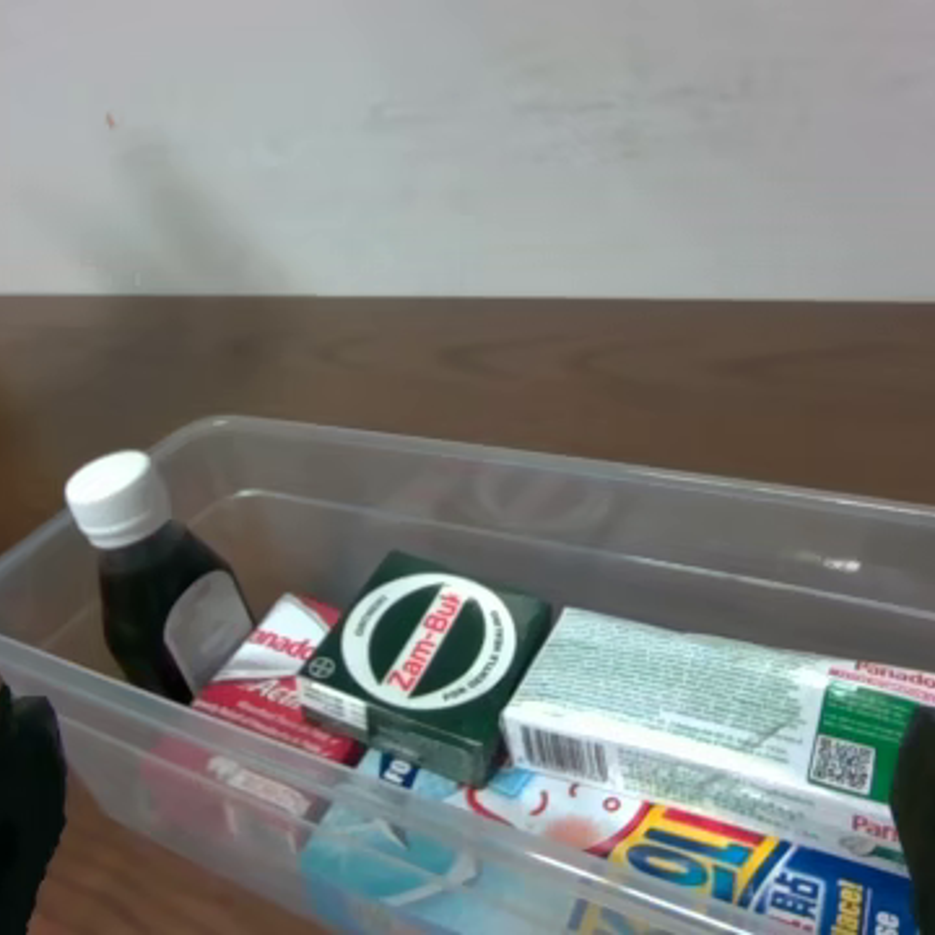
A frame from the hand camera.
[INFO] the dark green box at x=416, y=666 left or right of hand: left
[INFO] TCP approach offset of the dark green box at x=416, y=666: 0.141 metres
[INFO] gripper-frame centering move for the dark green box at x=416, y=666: left 0.019 metres / down 0.095 metres
